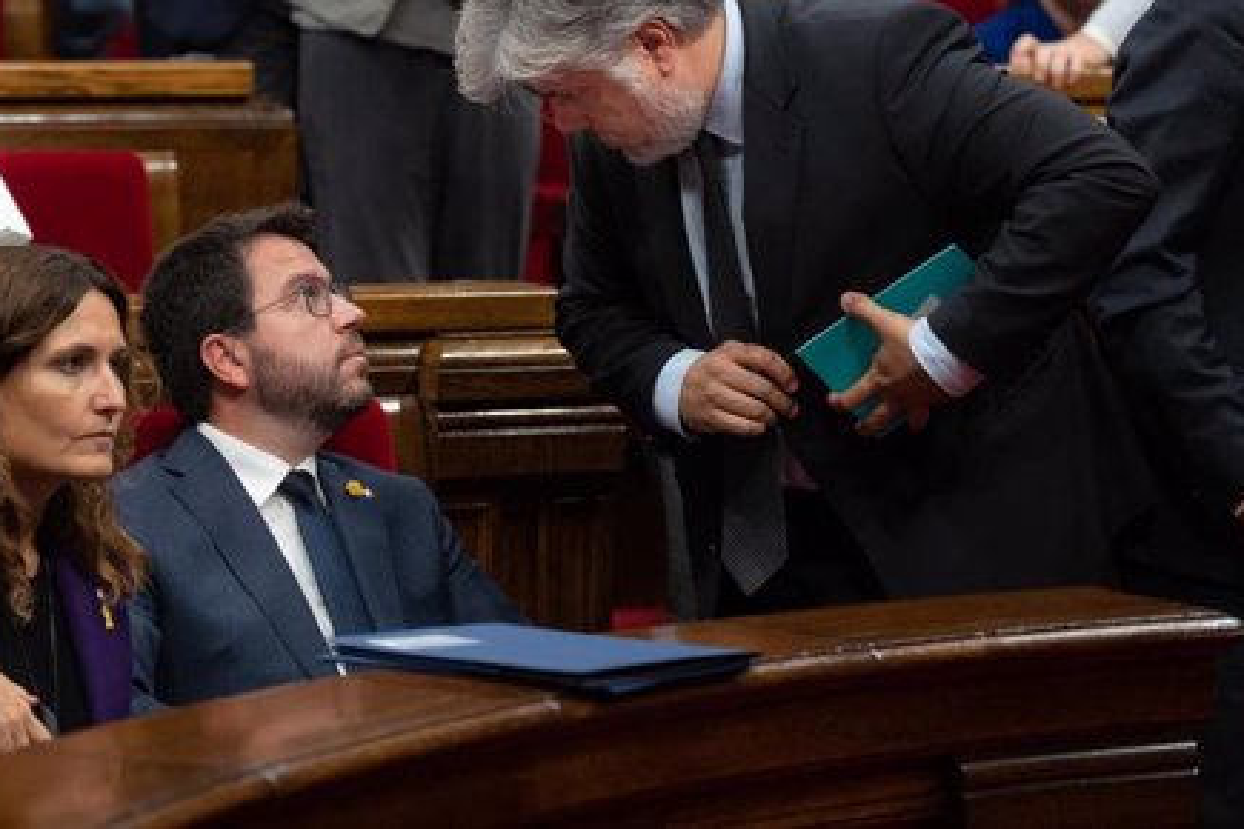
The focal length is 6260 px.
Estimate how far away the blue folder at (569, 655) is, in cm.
410.9
